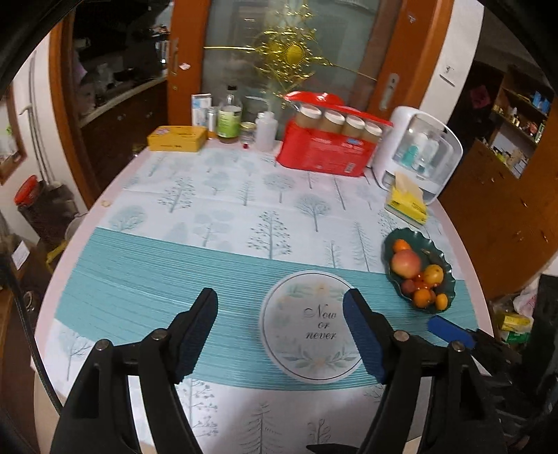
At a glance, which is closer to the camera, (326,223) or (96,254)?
(96,254)

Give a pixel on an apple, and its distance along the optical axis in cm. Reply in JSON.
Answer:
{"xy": [406, 263], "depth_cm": 37.9}

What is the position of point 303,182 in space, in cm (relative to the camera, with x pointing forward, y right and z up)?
(57.7, 7.1, 15.1)

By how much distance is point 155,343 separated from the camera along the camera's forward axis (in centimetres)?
6.6

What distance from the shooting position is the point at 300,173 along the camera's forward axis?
0.606 metres

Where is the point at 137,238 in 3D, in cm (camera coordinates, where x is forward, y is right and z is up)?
(36.6, -28.2, -0.4)

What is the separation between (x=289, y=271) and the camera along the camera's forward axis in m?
0.388

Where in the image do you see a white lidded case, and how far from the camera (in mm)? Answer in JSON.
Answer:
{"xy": [419, 154], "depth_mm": 555}

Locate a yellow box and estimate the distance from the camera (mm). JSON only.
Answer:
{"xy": [178, 138], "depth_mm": 555}

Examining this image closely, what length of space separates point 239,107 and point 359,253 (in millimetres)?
552

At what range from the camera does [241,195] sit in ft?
1.630

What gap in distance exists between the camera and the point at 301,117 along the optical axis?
474 millimetres

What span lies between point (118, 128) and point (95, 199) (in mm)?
548

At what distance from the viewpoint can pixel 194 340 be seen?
0.080 metres

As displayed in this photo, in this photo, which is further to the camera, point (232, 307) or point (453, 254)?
point (453, 254)

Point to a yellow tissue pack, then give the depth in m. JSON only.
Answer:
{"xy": [406, 203], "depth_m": 0.534}

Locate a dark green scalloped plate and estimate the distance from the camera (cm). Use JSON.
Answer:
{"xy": [427, 250], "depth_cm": 48.3}

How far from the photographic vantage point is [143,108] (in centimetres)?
131.5

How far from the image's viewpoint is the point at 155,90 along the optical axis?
4.519 feet

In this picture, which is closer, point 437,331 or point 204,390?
point 437,331

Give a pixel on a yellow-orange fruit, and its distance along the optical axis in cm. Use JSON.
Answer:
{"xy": [433, 273], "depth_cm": 38.3}

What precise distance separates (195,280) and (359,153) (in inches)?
21.41

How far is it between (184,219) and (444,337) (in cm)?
47.1
